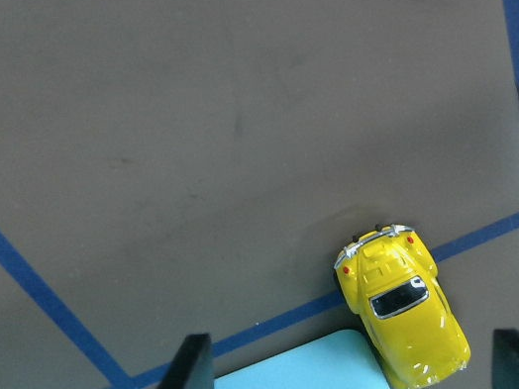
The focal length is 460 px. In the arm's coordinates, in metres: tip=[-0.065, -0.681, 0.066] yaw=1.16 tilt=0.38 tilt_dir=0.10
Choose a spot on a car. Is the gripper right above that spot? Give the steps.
Car: at (386, 271)
Where the gripper would land: (312, 239)
Offset right in the picture ≈ 0.029 m
Offset up in the picture ≈ -0.006 m
Picture right, in the arm's axes = (cos(yaw), sin(yaw)) = (cos(1.16), sin(1.16)) = (0.399, 0.917)
Picture up, in the arm's axes = (-sin(yaw), cos(yaw)) = (-0.917, 0.399)
Move = offset right × picture right + offset up × picture up = 0.029 × (0.399, 0.917) + (-0.006) × (-0.917, 0.399) = (0.017, 0.024) m
Goal = tip + move = (-0.065, -0.681) + (0.017, 0.024) = (-0.048, -0.657) m
Distance to move = √(0.017² + 0.024²) = 0.029 m
Lined up (within 0.02 m)? 0.029 ≥ 0.02, so no
